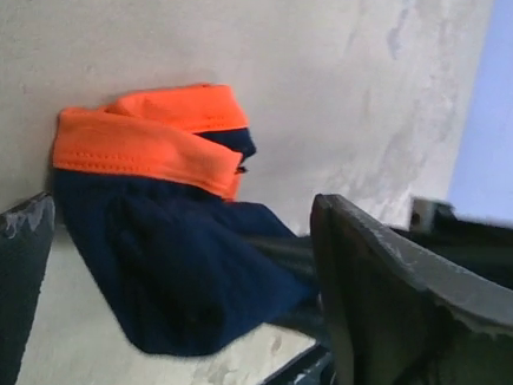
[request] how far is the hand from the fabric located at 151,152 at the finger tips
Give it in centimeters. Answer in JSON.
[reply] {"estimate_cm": 3.0}
